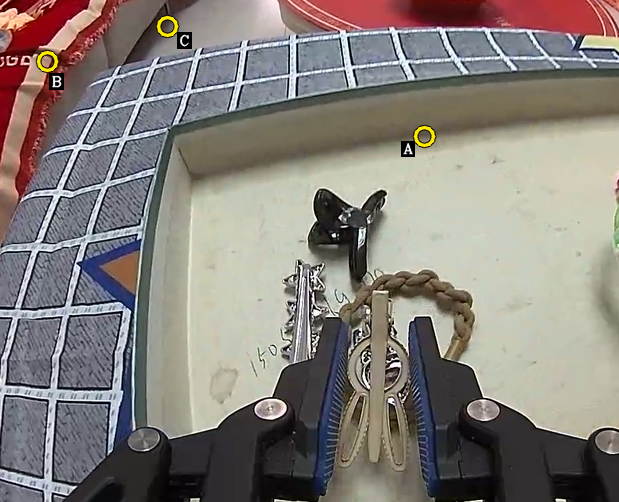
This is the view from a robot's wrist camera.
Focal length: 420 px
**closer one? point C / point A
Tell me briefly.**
I'd say point A.

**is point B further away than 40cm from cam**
Yes.

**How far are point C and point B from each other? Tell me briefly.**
It comes to 113cm.

